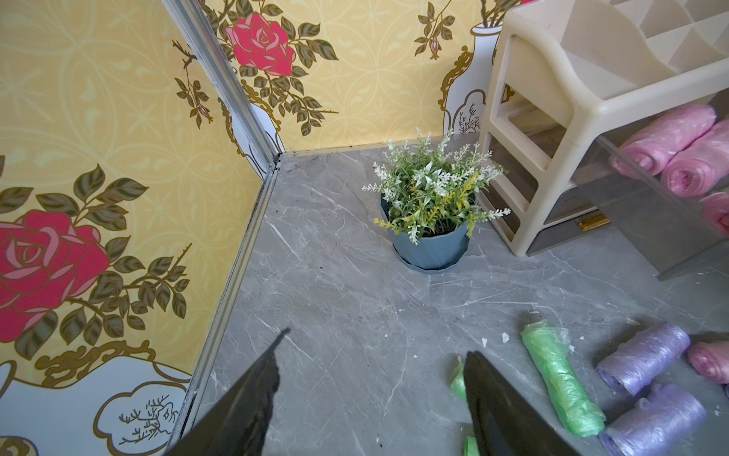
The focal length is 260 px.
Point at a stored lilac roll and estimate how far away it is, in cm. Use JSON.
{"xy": [641, 358], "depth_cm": 29.3}
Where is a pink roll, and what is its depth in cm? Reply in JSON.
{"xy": [664, 133], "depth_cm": 25.0}
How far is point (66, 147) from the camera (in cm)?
29.9
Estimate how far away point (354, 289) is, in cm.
43.5
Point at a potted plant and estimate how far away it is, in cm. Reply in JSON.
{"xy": [429, 187], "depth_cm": 29.4}
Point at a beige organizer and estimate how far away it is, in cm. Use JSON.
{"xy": [606, 62], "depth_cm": 28.0}
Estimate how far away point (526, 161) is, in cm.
31.7
